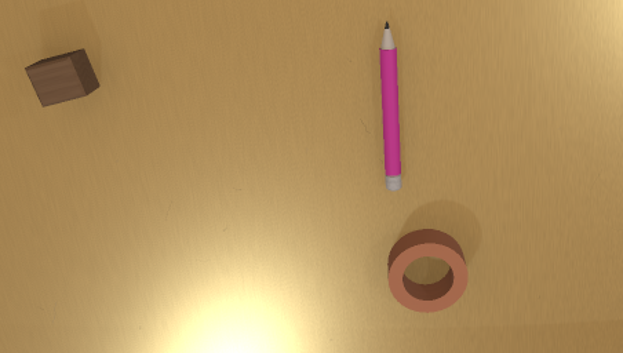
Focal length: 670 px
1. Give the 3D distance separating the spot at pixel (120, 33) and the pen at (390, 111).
15.7 cm
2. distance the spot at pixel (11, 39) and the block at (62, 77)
4.4 cm
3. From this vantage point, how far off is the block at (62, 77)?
37.9 cm
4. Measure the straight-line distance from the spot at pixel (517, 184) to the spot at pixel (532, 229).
3.4 cm
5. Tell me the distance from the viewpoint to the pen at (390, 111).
38.3 cm
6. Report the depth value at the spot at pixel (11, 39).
39.7 cm
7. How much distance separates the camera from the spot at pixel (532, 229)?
41.6 cm
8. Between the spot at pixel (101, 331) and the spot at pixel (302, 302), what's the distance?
13.5 cm
